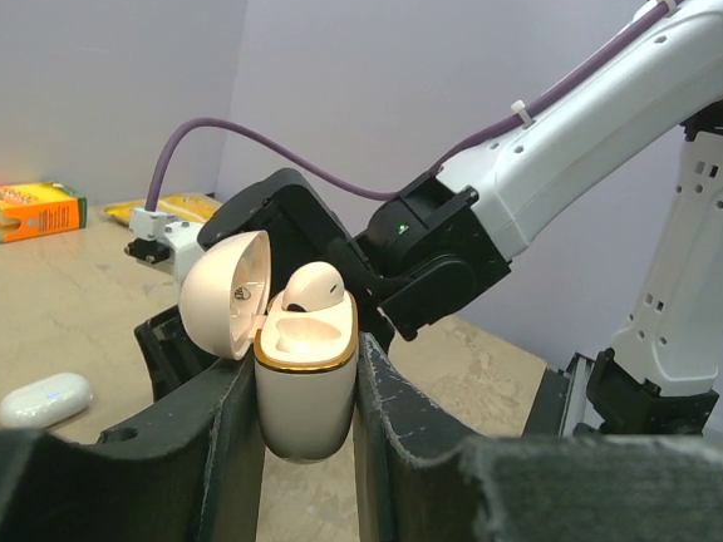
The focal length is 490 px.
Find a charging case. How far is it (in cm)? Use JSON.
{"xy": [306, 350], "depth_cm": 10.5}
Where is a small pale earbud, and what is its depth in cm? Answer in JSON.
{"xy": [314, 287], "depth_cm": 12.4}
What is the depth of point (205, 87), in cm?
87.7
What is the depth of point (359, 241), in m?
0.326
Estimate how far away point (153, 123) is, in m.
0.815
